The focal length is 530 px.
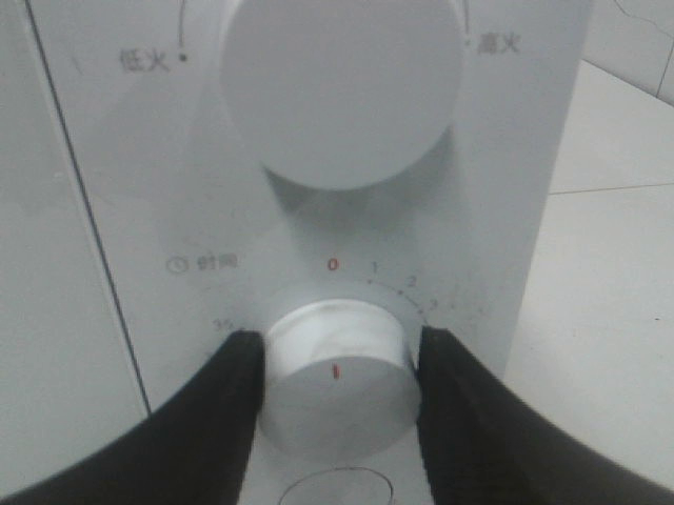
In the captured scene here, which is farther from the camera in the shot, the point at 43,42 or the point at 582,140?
the point at 582,140

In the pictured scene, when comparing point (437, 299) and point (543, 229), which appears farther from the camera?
point (543, 229)

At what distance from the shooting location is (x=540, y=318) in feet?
1.016

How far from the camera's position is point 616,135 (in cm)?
54.0

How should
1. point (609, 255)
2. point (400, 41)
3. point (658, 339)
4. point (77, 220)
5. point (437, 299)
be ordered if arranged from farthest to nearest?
point (609, 255) → point (658, 339) → point (437, 299) → point (77, 220) → point (400, 41)

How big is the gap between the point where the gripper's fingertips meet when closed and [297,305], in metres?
0.017

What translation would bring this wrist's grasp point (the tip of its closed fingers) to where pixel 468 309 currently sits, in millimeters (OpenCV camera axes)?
(33, -12, 11)

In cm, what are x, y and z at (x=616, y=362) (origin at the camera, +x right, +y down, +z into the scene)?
(14.8, 6.9, 28.0)

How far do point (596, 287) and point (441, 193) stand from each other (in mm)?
267

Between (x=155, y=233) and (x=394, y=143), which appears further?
(x=155, y=233)

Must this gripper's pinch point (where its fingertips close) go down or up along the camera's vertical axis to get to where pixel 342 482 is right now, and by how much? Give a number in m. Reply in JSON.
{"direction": "down", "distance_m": 0.045}

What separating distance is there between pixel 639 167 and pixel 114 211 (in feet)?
1.615

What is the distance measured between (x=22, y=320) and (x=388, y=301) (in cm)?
8.2

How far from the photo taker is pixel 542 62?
0.100 meters

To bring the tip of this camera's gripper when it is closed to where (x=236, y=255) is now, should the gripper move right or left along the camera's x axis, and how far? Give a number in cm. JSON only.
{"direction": "left", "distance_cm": 2.2}

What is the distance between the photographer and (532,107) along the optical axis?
0.343 feet

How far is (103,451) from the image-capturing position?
71 mm

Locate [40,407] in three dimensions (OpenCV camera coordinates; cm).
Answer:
(-7.4, 4.4, 13.2)

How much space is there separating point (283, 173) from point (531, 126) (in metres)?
0.053

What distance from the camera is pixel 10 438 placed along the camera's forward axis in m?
0.137

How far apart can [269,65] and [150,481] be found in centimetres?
5.8

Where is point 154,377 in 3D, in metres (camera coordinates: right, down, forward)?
(-0.045, 0.036, 0.131)

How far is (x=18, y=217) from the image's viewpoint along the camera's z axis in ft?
0.341

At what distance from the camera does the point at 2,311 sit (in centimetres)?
11.6

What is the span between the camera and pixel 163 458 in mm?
69

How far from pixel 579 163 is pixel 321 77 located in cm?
46.5

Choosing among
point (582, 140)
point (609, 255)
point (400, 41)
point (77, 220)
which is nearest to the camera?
point (400, 41)
